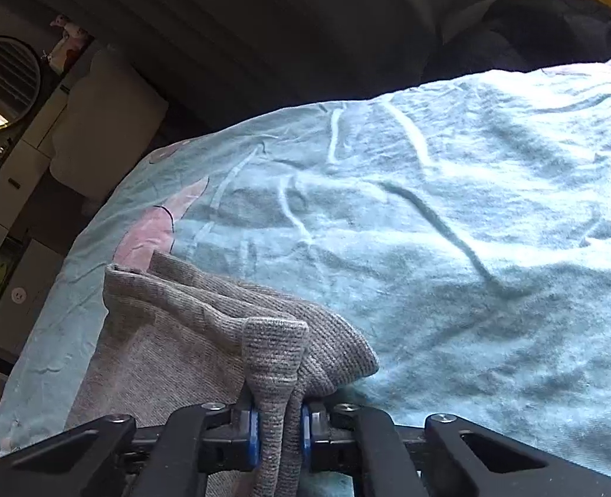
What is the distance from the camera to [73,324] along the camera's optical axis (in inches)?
16.07

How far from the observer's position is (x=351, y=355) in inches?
4.96

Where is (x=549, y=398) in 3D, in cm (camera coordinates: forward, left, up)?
(9.9, -6.6, -3.8)

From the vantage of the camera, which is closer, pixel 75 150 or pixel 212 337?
pixel 212 337

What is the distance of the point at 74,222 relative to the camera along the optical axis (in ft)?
4.758

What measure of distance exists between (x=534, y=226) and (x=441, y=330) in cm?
4.9

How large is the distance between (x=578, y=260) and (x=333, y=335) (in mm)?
79

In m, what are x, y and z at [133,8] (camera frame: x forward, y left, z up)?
(1.180, 0.531, 0.779)

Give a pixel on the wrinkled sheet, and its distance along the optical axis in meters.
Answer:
[536,236], 0.134 meters

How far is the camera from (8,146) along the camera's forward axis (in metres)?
1.404

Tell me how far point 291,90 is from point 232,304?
115.8cm

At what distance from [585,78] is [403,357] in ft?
0.539

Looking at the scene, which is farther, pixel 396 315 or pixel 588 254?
pixel 396 315

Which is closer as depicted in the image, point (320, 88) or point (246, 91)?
point (320, 88)

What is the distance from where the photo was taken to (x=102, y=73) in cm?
112.8

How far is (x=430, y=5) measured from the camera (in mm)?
736

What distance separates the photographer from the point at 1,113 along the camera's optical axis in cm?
143.0

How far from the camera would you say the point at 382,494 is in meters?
0.058
